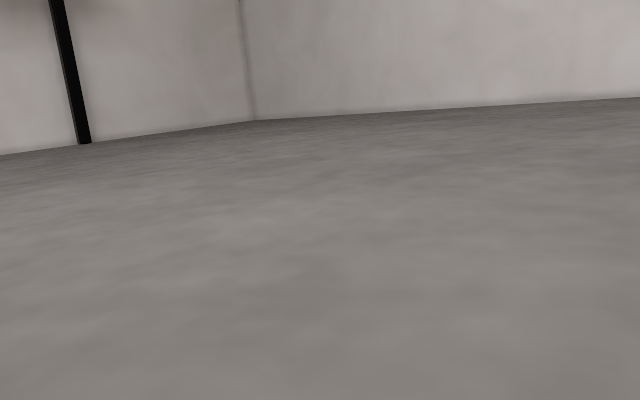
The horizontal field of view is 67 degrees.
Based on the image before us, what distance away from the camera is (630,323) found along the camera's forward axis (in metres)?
0.240

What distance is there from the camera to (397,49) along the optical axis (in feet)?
7.932

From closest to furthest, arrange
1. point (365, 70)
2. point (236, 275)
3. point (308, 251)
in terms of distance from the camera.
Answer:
1. point (236, 275)
2. point (308, 251)
3. point (365, 70)

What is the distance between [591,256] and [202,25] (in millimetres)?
3003

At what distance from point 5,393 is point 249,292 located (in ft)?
0.472

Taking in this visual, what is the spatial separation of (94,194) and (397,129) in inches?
35.70

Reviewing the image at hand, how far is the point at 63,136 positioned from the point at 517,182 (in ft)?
7.991

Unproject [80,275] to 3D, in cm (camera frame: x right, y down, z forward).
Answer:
(-19.8, 6.2, 40.1)

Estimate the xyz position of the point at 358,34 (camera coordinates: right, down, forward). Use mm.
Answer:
(203, -871, 2559)

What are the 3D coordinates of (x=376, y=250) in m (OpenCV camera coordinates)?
(0.045, 0.040, 0.388)

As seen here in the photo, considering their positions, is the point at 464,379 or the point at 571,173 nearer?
the point at 464,379

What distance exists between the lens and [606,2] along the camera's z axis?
5.821 ft

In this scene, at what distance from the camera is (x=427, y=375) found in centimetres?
21.5

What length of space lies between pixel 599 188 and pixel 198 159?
0.908m

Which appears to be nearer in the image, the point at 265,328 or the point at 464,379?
the point at 464,379

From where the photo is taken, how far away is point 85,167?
1.283 meters

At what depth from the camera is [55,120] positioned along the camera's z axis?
2419mm

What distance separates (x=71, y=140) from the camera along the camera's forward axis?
248.0 centimetres

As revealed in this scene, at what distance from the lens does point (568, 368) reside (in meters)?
0.209

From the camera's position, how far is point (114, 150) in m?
1.798

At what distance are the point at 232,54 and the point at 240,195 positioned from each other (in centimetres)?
268.0

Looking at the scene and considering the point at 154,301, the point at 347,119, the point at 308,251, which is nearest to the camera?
the point at 154,301

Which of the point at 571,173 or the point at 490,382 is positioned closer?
the point at 490,382
